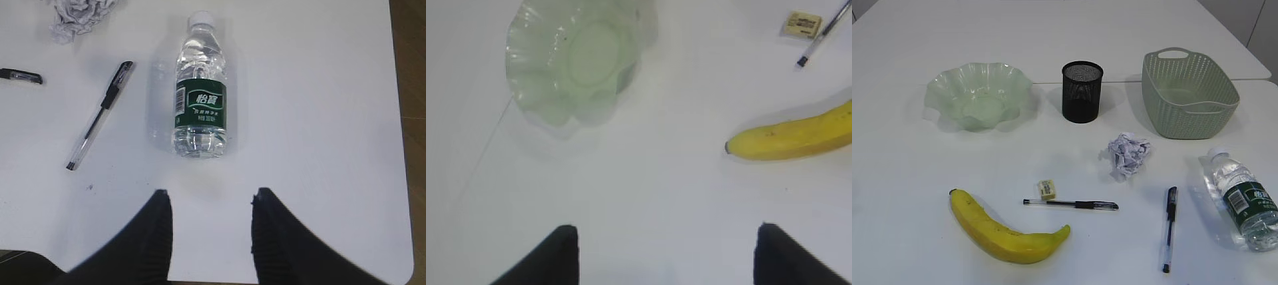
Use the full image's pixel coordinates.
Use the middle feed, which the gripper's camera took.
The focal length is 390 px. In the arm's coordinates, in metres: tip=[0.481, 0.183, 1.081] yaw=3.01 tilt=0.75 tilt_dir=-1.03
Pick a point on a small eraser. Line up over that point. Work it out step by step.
Small eraser: pixel (801, 24)
Spot straight below the gripper: (822, 238)
Error right in the picture ≈ -0.002 m
Error up in the picture ≈ 0.216 m
Picture right, in the arm's axes = (cos(yaw), sin(yaw)) = (cos(3.01), sin(3.01)) = (-0.991, 0.131)
Picture up, in the arm's axes = (-sin(yaw), cos(yaw)) = (-0.131, -0.991)
Move = error right · picture right + error up · picture up = -0.002 · (-0.991, 0.131) + 0.216 · (-0.131, -0.991) = (-0.026, -0.214) m
Goal = tip + move = (0.481, 0.183) + (-0.026, -0.214) = (0.455, -0.031) m
Length of the move = √((-0.026)² + (-0.214)²) = 0.216 m
Lined up before the move (within 0.02 m)? 0.216 ≥ 0.02, so no
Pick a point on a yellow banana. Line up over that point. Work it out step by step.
Yellow banana: pixel (826, 119)
Spot straight below the gripper: (822, 238)
Error right in the picture ≈ 0.017 m
Error up in the picture ≈ 0.107 m
Picture right, in the arm's axes = (cos(yaw), sin(yaw)) = (cos(3.01), sin(3.01)) = (-0.991, 0.131)
Picture up, in the arm's axes = (-sin(yaw), cos(yaw)) = (-0.131, -0.991)
Move = error right · picture right + error up · picture up = 0.017 · (-0.991, 0.131) + 0.107 · (-0.131, -0.991) = (-0.031, -0.104) m
Goal = tip + move = (0.481, 0.183) + (-0.031, -0.104) = (0.450, 0.079) m
Length of the move = √((-0.031)² + (-0.104)²) = 0.109 m
Lined up before the move (within 0.02 m)? 0.109 ≥ 0.02, so no
